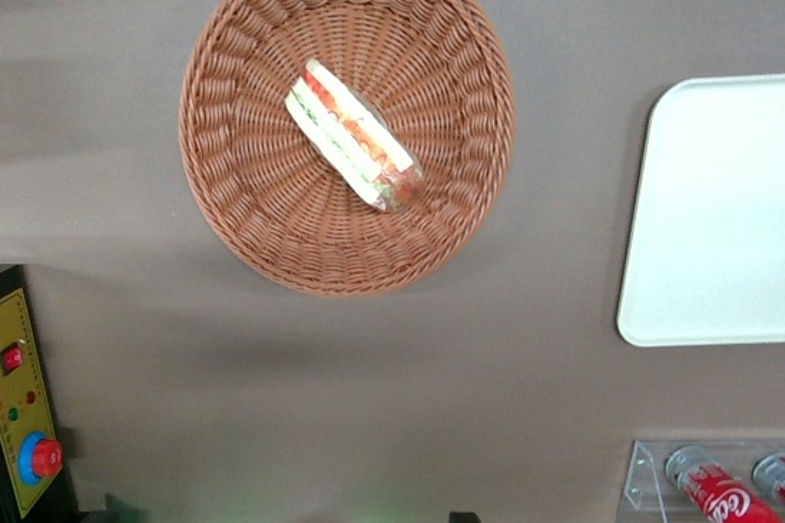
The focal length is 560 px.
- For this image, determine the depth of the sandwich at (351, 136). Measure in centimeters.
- Relative to the camera, the sandwich at (351, 136) sits at a depth of 45 cm.
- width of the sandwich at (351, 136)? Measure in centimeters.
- The estimated width of the sandwich at (351, 136) is 5 cm.
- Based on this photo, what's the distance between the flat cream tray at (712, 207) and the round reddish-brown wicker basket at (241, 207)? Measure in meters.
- The distance of the flat cream tray at (712, 207) from the round reddish-brown wicker basket at (241, 207) is about 0.47 m.
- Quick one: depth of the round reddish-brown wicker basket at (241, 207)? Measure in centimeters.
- Measured from the camera, the round reddish-brown wicker basket at (241, 207) is 54 cm away.
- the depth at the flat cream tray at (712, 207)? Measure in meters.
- The distance from the camera to the flat cream tray at (712, 207) is 0.55 m.
